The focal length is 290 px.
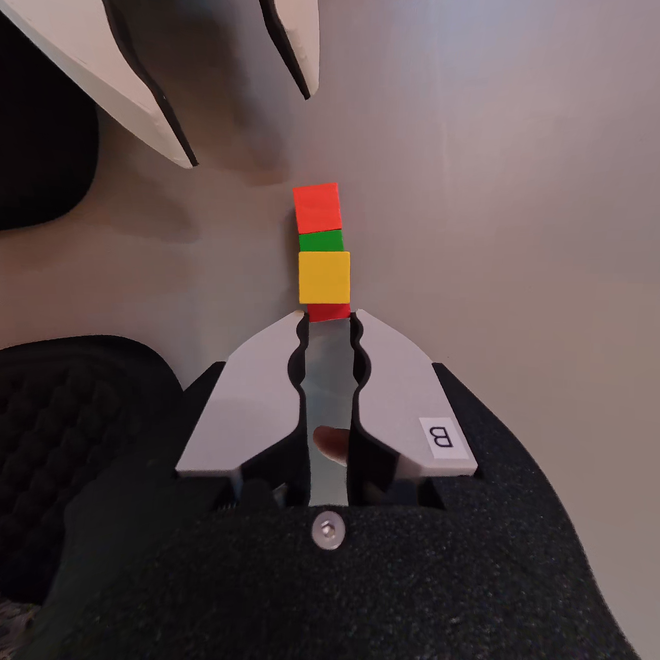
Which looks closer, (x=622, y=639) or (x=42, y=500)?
(x=622, y=639)

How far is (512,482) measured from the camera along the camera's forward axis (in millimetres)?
61

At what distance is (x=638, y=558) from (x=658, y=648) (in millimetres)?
63

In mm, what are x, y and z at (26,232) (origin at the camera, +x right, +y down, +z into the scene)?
(-163, -52, 157)

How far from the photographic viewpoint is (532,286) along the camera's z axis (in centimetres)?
14.8

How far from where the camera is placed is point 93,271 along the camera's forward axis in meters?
0.158

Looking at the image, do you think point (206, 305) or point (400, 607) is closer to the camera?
point (400, 607)

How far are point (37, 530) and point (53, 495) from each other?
0.076 ft

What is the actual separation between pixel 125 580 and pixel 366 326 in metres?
0.093

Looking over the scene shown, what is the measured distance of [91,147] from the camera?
5.75 inches

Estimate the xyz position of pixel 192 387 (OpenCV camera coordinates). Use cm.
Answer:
(-4.0, 1.7, 8.4)

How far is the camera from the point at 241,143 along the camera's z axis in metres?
0.146

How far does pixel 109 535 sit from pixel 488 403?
16.5 centimetres

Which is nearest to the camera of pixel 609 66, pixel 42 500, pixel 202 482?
pixel 202 482

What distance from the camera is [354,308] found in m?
0.154

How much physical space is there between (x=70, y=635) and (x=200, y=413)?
0.138ft

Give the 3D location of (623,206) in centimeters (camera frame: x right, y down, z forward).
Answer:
(14.5, -6.1, 14.0)

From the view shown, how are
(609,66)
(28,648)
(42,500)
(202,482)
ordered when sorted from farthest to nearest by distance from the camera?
(42,500) → (609,66) → (202,482) → (28,648)

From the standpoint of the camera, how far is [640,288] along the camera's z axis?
14.5 centimetres

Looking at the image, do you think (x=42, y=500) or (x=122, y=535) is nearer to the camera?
(x=122, y=535)

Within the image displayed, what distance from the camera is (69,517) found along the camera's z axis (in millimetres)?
154

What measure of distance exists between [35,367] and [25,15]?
14.2cm

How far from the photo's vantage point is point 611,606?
16.7 centimetres
